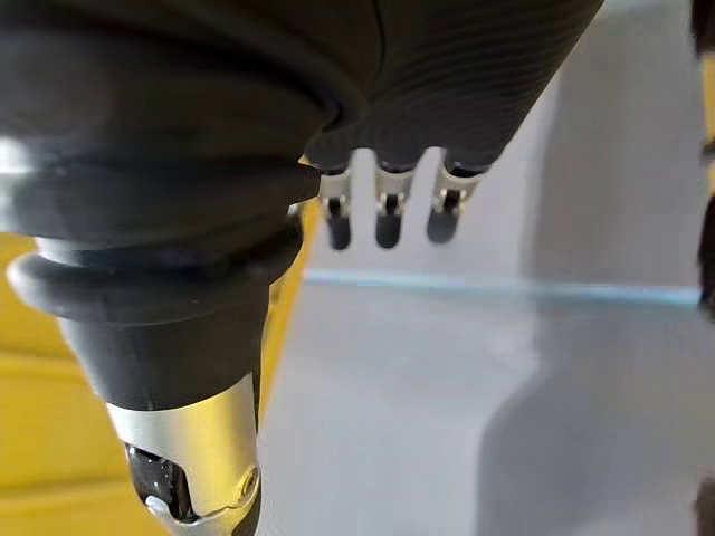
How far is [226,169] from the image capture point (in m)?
0.057

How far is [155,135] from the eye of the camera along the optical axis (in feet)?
0.160

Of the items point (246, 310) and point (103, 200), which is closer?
point (103, 200)

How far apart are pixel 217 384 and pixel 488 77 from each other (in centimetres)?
8.8

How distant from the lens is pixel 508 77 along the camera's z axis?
63mm

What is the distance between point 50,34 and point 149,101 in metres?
0.012

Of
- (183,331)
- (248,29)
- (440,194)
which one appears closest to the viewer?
(248,29)

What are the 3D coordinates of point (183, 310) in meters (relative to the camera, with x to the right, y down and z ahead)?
(-0.032, 0.005, 0.065)

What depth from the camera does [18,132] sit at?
0.157ft

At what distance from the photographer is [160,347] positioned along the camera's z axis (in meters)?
0.071

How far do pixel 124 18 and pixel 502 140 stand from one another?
0.078 metres

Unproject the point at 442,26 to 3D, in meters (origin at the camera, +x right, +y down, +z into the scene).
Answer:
(0.014, -0.040, 0.052)

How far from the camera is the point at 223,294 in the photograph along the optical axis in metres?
0.068

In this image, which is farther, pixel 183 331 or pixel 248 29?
pixel 183 331

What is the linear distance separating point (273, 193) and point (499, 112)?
52 mm

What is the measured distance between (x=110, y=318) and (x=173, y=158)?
3.2 cm

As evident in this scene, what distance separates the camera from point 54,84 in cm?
4.3

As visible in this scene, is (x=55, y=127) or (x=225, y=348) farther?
(x=225, y=348)

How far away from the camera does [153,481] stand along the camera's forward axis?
8.6cm

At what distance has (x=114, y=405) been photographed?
0.257ft

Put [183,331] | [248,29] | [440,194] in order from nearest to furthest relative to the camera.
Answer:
[248,29] → [183,331] → [440,194]

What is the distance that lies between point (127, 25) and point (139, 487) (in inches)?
3.99

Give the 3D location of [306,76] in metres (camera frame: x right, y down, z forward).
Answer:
(-0.007, -0.033, 0.054)
